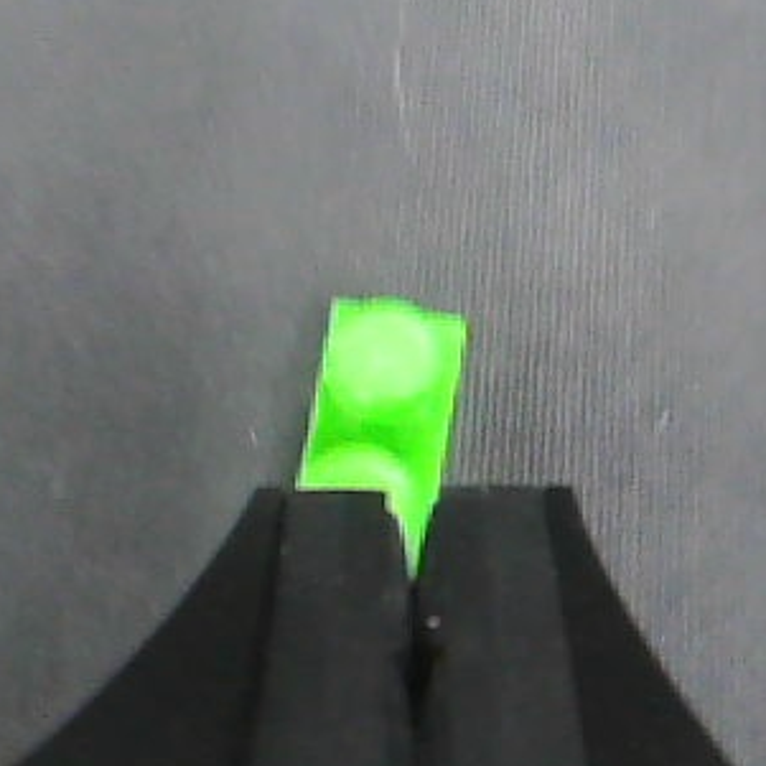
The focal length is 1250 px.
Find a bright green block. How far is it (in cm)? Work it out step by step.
Pixel: (395, 357)
Edge pixels: (313, 416), (445, 442)
Apparent size = sqrt((445 - 313)**2 + (442 - 416)**2) = 135 px
Actual size ~ 3.0 cm
Distance from the camera = focal length * actual size / apparent size = 1250 * 3.0 / 135 = 27.8 cm
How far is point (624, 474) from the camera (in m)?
0.306
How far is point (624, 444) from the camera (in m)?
0.308
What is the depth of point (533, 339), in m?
0.317
